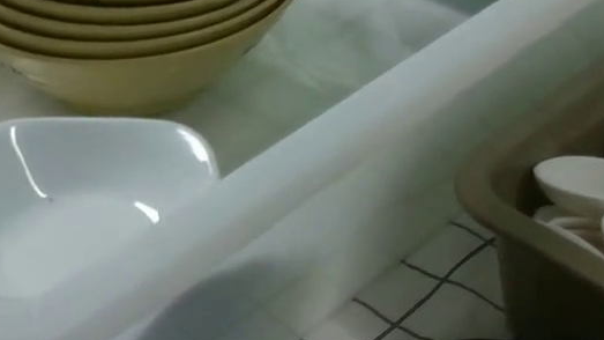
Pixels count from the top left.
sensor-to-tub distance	13 inches
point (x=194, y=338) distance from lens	16 inches
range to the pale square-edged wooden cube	pale square-edged wooden cube not visible
